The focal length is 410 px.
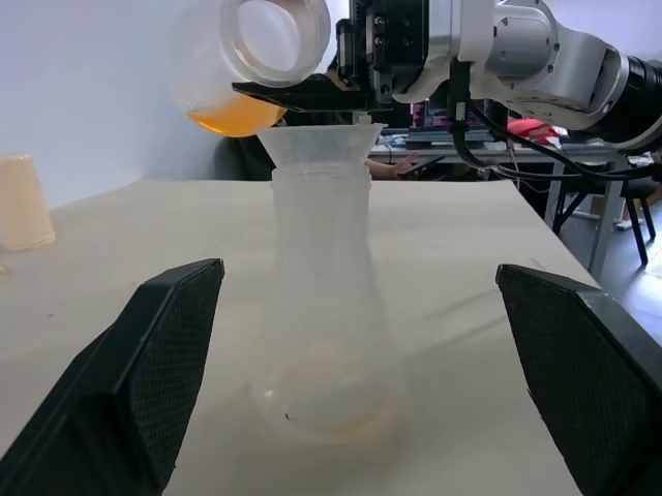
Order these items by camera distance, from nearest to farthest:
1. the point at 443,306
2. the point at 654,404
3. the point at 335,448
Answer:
the point at 654,404
the point at 335,448
the point at 443,306

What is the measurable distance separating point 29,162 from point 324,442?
47.4 cm

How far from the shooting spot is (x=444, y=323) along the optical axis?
296 millimetres

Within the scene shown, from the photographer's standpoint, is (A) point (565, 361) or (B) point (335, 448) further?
(B) point (335, 448)

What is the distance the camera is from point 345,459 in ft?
0.621

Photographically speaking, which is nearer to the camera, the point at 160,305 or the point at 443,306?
the point at 160,305

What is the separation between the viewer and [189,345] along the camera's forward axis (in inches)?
3.06

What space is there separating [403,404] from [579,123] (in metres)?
0.232

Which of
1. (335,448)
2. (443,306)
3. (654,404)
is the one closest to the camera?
(654,404)

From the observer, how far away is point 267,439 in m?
0.199

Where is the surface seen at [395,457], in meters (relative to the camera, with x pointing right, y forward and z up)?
(0.031, 0.190, -0.098)

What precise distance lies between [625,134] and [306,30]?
23.8 cm

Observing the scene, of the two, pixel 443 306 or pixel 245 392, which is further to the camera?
pixel 443 306

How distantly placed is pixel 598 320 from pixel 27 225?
0.567 metres

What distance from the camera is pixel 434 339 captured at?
10.91 inches

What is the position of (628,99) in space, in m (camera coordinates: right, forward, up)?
(0.200, 0.271, 0.101)

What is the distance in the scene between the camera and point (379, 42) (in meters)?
0.207

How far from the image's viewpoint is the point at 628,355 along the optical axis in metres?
0.061

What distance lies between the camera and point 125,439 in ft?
0.196

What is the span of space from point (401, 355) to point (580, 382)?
0.192 meters

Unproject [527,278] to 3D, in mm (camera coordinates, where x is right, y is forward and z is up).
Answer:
(43, 90, -6)

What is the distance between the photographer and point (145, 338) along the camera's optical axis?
0.206 feet

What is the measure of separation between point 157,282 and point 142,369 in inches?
0.82
